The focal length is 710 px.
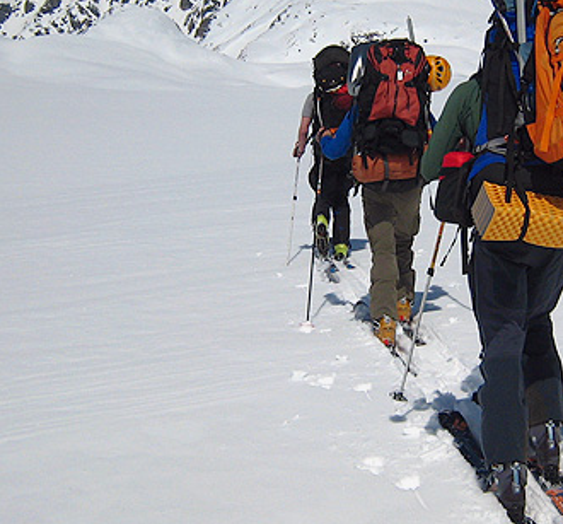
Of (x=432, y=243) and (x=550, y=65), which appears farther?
(x=432, y=243)

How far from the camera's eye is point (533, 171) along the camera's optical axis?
9.86ft

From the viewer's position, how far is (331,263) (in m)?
7.91

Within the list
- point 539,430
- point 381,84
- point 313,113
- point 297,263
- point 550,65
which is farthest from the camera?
point 297,263

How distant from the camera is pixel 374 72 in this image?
5096 mm

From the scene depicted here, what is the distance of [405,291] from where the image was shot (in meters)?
5.86

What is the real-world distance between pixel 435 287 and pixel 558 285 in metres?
3.68

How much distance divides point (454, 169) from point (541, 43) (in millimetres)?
707

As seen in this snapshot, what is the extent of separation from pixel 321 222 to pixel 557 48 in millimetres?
4602

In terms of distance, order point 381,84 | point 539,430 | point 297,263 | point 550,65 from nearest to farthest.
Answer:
point 550,65 → point 539,430 → point 381,84 → point 297,263

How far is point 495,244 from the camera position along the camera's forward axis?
311cm

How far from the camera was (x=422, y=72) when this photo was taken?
5.17 m

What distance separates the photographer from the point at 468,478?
134 inches

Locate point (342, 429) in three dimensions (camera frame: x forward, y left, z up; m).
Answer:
(4.02, -0.34, -0.93)

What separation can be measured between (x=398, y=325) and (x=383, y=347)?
1.39 ft

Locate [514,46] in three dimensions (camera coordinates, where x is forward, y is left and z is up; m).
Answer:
(2.97, -0.99, 0.92)

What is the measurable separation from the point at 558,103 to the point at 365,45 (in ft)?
8.35

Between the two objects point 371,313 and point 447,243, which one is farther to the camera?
point 447,243

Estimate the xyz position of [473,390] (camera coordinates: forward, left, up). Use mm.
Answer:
(4515, -1222, -811)

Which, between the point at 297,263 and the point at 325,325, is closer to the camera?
the point at 325,325

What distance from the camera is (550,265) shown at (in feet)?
10.3

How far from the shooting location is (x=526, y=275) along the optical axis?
317 cm

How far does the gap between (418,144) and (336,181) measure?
2.06 metres
